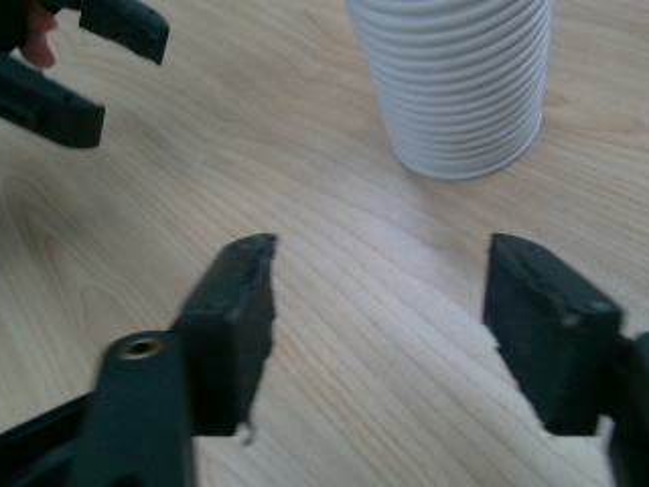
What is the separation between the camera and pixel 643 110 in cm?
18.5

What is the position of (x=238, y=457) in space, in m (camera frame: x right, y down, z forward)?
(-0.034, 0.085, 0.176)

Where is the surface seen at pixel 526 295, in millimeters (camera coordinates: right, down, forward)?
(36, 9, 77)

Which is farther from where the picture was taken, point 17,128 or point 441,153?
point 17,128

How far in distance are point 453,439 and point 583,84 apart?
171mm

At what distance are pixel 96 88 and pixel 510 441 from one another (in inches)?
14.44

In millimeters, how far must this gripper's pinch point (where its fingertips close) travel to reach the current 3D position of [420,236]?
87

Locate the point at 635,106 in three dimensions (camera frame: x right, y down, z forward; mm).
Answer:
(138, -61, 188)

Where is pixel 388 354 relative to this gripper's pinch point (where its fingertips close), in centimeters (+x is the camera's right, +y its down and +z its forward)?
(1.2, 3.8, 6.3)

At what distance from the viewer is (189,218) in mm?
248

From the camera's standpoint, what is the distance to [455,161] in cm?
18.8

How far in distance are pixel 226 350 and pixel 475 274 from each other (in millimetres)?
132

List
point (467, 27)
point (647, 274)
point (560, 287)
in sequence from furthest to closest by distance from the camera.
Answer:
point (647, 274) > point (467, 27) > point (560, 287)

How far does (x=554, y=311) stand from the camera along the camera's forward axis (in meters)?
0.07

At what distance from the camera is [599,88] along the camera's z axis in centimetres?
19.8

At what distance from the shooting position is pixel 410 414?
161 millimetres

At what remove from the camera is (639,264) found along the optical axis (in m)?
0.16

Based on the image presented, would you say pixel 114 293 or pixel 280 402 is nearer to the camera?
pixel 280 402

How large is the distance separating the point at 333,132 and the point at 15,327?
209 mm

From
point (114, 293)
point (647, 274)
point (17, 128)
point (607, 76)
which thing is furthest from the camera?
point (17, 128)

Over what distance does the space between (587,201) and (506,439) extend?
10.0 centimetres

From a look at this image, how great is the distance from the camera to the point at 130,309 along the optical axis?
231 mm

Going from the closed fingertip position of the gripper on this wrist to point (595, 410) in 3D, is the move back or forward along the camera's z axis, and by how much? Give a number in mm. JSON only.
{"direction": "back", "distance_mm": 40}

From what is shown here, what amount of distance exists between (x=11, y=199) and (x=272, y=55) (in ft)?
0.68

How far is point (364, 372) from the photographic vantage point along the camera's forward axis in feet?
0.57

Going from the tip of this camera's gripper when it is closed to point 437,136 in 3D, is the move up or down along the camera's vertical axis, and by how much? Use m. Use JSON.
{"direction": "up", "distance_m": 0.050}

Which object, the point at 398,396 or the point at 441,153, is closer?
the point at 398,396
